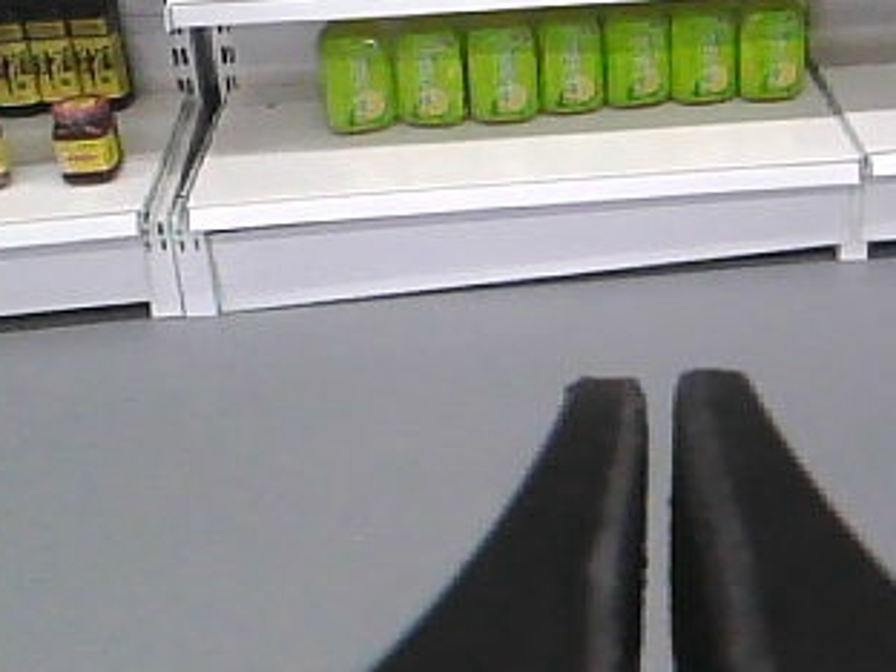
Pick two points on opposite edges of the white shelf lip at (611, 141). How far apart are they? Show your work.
Real span ≈ 88.1 cm
Edges: (202, 164), (844, 129)
Apparent span = sqrt((844 - 202)^2 + (164 - 129)^2) = 643 px
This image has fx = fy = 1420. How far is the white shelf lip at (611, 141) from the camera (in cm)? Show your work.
Depth = focal length * real span / apparent span = 1420 * 88.1 / 643 = 194.6 cm
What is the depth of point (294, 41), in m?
2.09
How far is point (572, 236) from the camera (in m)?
1.91
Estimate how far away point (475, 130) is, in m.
2.00
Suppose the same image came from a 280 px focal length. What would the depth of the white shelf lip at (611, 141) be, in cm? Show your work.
Depth = focal length * real span / apparent span = 280 * 88.1 / 643 = 38.4 cm
